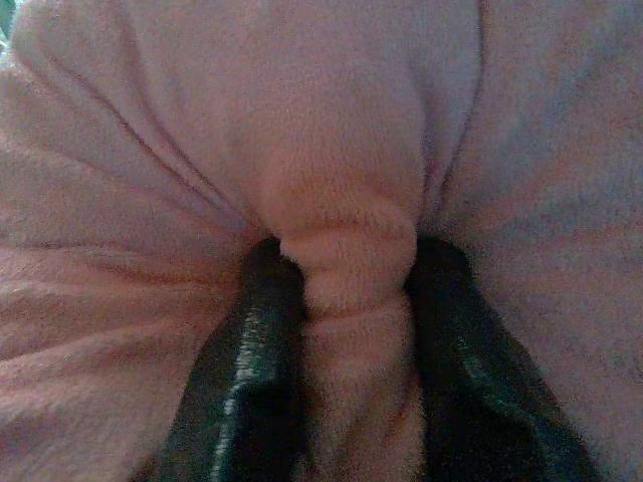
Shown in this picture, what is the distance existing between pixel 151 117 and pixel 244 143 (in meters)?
0.026

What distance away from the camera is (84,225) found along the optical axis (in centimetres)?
9.1

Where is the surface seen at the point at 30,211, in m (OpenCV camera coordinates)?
(-0.067, -0.007, 0.091)

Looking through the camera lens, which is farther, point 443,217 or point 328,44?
point 443,217

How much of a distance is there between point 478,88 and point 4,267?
106mm

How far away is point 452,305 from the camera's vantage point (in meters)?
0.069

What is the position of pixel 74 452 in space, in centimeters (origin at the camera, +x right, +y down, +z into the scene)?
(-4.1, 3.4, 6.5)

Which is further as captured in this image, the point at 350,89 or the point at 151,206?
the point at 151,206

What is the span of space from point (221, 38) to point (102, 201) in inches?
1.75

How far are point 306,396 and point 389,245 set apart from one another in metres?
0.029

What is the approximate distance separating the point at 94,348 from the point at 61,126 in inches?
1.99

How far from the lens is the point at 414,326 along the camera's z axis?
7.2cm

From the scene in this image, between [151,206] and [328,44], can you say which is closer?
[328,44]

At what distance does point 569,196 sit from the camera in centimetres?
7.7

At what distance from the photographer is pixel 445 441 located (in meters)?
0.060

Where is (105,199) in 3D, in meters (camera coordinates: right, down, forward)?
(-0.049, -0.009, 0.090)

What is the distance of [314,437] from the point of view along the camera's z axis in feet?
0.212

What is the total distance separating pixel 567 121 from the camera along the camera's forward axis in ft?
0.250

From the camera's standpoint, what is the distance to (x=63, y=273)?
0.089 meters

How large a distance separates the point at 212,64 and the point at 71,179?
42 millimetres

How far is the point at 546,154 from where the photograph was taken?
0.256ft
